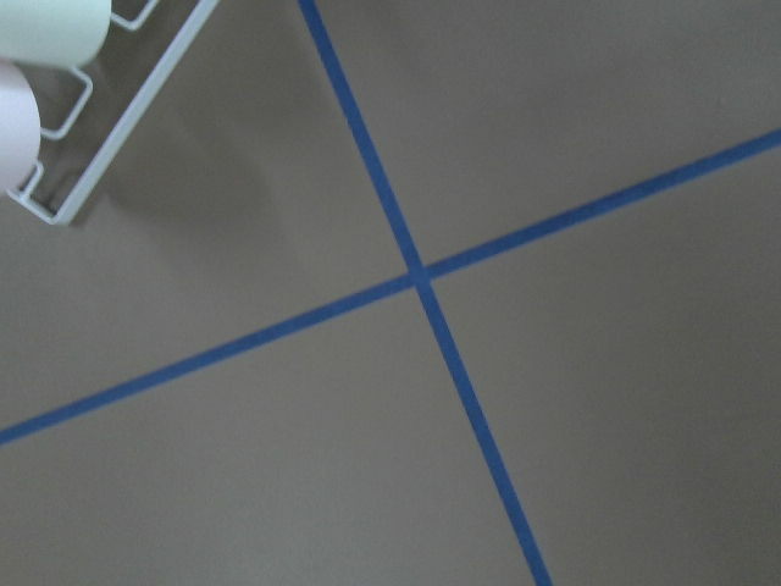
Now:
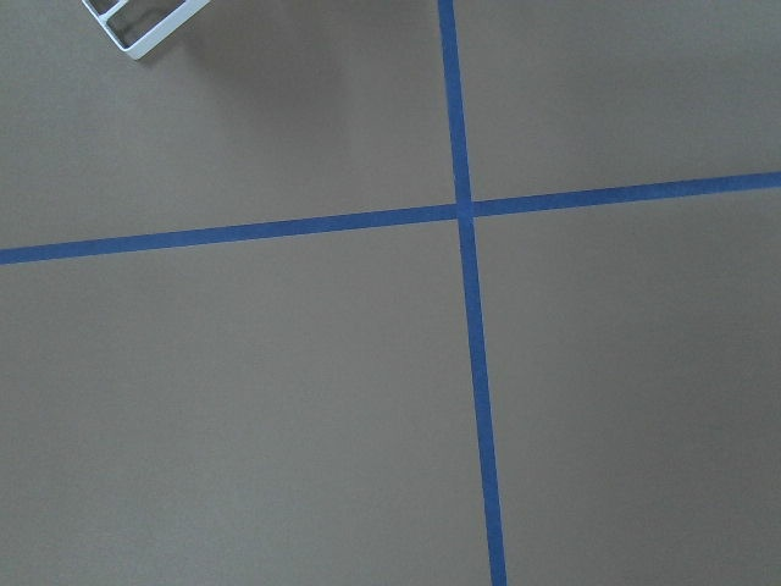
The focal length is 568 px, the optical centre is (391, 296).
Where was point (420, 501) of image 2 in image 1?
[458, 568]
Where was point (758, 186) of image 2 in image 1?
[706, 168]
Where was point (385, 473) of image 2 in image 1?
[416, 550]
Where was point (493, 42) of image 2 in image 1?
[399, 104]
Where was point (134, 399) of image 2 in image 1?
[161, 542]
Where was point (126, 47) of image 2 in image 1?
[54, 214]
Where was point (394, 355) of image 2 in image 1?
[393, 435]
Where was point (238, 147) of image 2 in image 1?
[186, 277]
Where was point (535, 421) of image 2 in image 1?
[548, 463]
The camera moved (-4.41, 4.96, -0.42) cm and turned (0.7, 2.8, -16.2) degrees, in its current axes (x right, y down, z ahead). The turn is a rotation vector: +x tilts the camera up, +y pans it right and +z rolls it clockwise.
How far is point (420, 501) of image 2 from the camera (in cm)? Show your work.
In image 1: (458, 568)
Lens distortion: small
Corrected for the turn = (458, 568) rotated by (-0.7, -2.8, 16.2) degrees = (351, 580)
Shift in y = 580 - 501 = 79 px
Pixels from centre = 580 - 296 = 284 px
Depth = (focal length * move down - pixels from centre * move ahead) / shift = (568 * 4.96 - 284 * (-0.42)) / 79 = (2817.28 - (-119.28)) / 79 = 2936.56 / 79 = 37.2 cm
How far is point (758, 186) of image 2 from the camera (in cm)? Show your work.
In image 1: (706, 168)
Lens distortion: small
Corrected for the turn = (706, 168) rotated by (-0.7, -2.8, 16.2) degrees = (692, 265)
Shift in y = 265 - 186 = 79 px
Pixels from centre = 265 - 296 = -31 px
Depth = (focal length * move down - pixels from centre * move ahead) / shift = (568 * 4.96 - (-31) * (-0.42)) / 79 = (2817.28 - 13.02) / 79 = 2804.26 / 79 = 35.5 cm
